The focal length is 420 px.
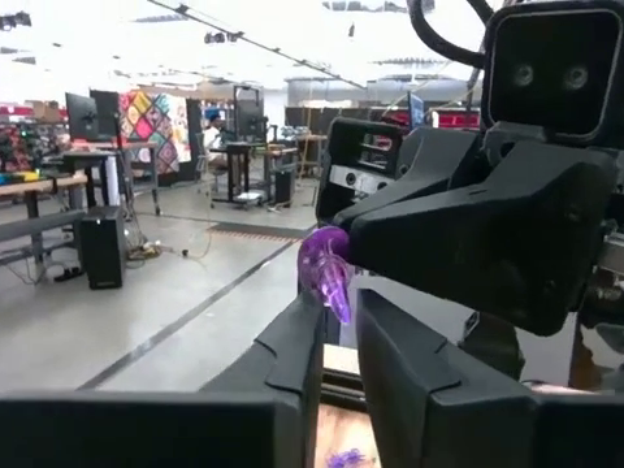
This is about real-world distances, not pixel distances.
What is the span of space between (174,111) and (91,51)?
1210mm

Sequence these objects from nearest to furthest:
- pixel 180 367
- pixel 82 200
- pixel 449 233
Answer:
pixel 449 233, pixel 180 367, pixel 82 200

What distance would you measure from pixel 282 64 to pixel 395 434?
20.111ft

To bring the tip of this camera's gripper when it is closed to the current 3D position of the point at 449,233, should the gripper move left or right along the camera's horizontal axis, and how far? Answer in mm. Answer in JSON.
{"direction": "right", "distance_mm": 31}

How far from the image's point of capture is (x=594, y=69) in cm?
14.9

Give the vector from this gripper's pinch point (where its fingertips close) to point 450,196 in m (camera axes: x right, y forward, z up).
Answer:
(0.032, 0.014, 0.031)

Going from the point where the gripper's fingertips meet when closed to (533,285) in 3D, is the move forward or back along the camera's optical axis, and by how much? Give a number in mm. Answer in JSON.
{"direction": "forward", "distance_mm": 29}

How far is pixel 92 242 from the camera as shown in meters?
3.263

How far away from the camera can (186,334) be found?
8.742 feet

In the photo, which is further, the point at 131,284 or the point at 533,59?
the point at 131,284

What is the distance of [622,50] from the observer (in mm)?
142

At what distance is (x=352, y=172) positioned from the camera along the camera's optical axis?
0.214 metres

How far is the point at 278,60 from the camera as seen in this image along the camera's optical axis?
5700 mm

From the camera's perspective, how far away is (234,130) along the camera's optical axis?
18.920 ft

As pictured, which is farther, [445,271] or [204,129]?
[204,129]

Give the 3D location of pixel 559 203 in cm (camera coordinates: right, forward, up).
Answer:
(7.7, 13.1, 0.9)

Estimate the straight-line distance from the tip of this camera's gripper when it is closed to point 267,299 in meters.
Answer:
3.151

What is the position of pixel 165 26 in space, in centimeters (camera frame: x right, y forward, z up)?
(-188.3, 536.3, 266.6)

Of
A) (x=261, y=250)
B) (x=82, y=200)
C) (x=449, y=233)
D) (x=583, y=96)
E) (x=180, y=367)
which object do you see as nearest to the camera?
(x=449, y=233)

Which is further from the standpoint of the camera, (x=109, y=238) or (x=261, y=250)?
(x=261, y=250)

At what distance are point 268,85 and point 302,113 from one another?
60.5cm

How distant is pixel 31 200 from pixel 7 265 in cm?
69.3

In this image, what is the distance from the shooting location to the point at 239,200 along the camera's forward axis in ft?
19.486

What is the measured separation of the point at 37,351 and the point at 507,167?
291.2cm

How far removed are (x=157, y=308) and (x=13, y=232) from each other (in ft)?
4.310

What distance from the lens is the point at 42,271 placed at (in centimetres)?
349.3

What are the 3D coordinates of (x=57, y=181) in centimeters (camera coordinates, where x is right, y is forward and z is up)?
(-204.6, 333.1, 42.4)
